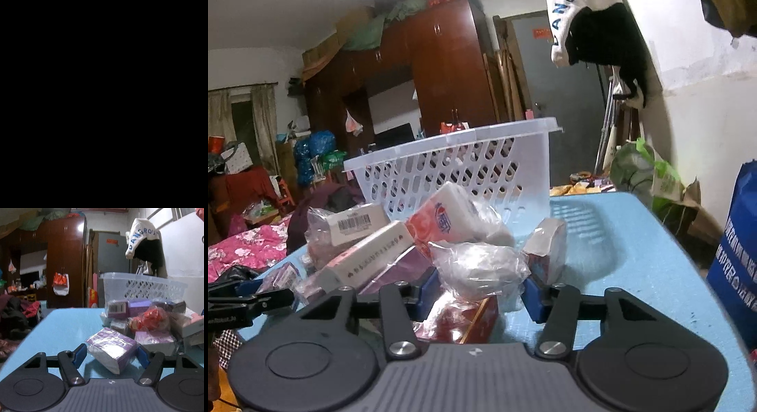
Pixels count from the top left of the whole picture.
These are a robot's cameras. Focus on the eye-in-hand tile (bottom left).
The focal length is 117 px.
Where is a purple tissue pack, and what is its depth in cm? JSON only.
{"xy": [110, 349], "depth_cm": 13.0}
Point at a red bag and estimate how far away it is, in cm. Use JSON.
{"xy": [150, 319], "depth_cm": 18.7}
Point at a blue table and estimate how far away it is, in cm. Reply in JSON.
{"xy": [67, 324], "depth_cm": 29.4}
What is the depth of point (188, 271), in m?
0.84
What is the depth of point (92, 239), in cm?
243.1
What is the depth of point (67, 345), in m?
0.20
